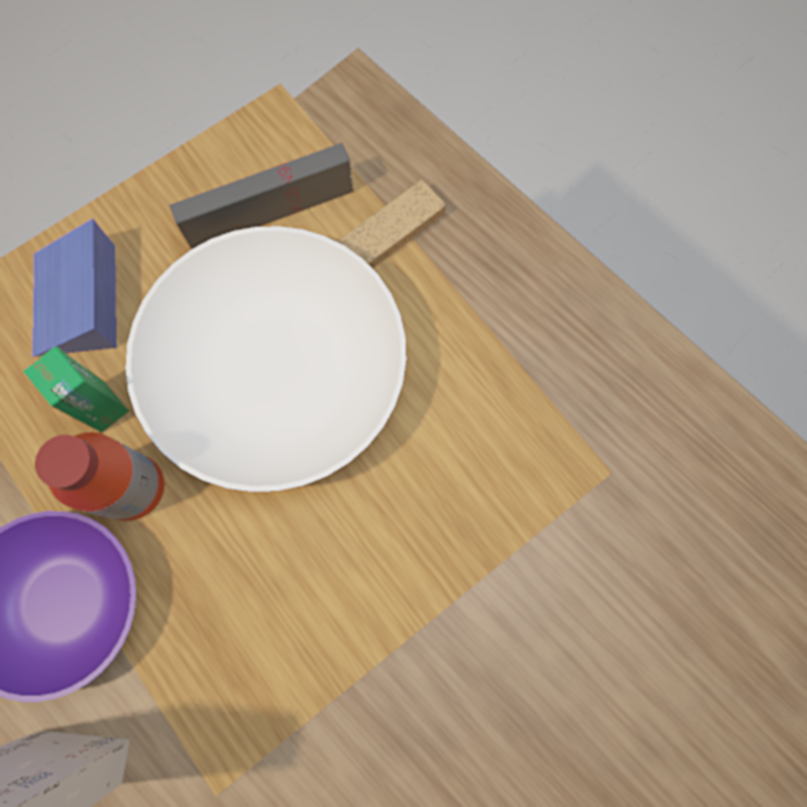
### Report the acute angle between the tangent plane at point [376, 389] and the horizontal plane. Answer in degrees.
about 46°

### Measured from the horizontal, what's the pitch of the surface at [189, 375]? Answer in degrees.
about 31°

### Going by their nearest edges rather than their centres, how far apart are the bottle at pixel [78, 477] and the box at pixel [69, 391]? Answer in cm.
about 2.2cm

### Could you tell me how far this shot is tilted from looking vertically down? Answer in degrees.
about 15°

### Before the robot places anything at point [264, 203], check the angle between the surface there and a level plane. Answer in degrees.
about 90°

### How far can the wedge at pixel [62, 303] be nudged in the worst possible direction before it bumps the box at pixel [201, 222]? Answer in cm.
about 5.4cm

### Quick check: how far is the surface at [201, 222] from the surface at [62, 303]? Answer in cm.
about 11.5cm

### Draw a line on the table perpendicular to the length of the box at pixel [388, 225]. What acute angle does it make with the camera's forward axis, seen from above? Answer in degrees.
about 40°

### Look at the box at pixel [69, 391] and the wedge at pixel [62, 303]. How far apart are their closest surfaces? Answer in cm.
about 2.5cm

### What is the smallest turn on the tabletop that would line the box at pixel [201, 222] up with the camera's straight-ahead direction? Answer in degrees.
about 64°

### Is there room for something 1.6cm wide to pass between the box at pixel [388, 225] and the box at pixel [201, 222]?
yes

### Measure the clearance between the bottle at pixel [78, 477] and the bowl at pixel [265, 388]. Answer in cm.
about 1.3cm

